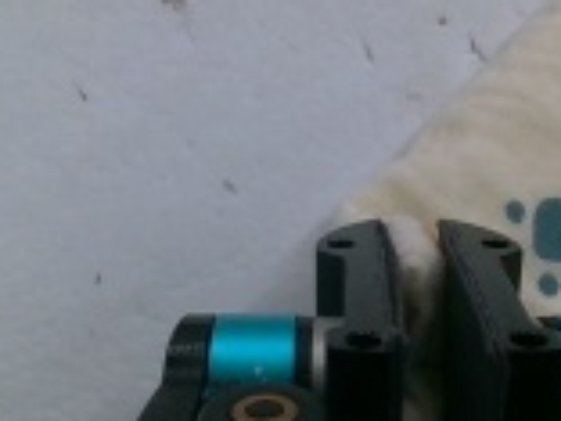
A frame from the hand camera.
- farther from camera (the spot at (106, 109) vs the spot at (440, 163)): the spot at (106, 109)
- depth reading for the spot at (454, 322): 89 millimeters
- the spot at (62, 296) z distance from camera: 122 millimeters
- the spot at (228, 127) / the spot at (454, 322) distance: 64 millimeters
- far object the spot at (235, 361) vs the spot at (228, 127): the spot at (228, 127)
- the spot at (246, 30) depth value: 149 millimeters
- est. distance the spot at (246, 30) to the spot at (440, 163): 51 millimeters
